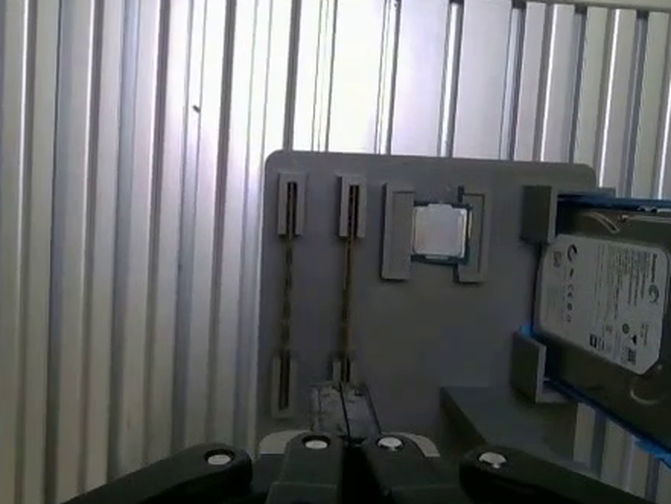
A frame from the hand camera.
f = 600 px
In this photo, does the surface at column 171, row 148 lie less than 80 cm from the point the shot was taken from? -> Yes.
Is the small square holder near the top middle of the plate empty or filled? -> It is filled, with a square silver-topped chip sitting in it.
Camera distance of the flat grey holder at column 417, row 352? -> 38.2 cm.
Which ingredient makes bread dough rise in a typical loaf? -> Yeast
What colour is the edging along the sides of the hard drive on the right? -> The edging along the sides of the hard drive is blue.
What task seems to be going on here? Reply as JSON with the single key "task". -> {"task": "handling computer parts kept in a holder"}
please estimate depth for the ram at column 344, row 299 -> 37.0 cm.
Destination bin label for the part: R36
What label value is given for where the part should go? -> The part should go to the bin labelled R36.
